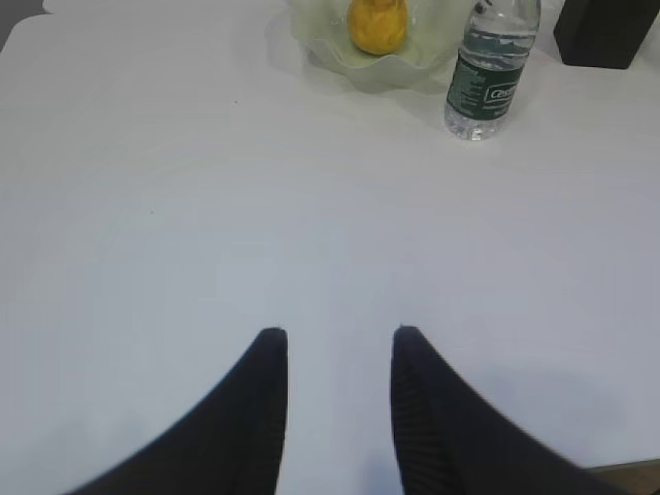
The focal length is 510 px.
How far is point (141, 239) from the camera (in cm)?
41.4
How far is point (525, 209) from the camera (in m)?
0.44
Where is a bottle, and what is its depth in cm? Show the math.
Location: (492, 72)
Edge pixels: (457, 55), (520, 75)
Apparent size = √((520 - 457)² + (75 - 55)²) = 66 px
Real size ≈ 5.8 cm
Distance = focal length × real size / apparent size = 510 × 5.8 / 66 = 44.8 cm
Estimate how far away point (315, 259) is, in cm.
40.5
